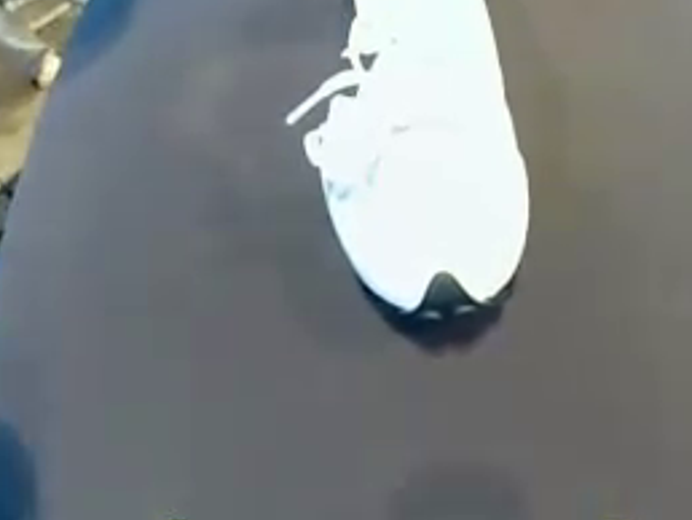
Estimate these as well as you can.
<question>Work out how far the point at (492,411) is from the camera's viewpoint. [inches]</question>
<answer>I'd estimate 10.4 in.</answer>
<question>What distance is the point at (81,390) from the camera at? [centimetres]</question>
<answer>Around 31.5 cm.</answer>
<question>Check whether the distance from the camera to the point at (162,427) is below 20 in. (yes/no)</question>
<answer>yes</answer>
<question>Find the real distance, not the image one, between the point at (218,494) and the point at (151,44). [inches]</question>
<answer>14.3 in or so.</answer>
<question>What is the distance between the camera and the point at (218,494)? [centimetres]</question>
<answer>About 27.2 cm from the camera.</answer>
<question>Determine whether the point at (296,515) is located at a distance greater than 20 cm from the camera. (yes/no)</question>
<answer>yes</answer>
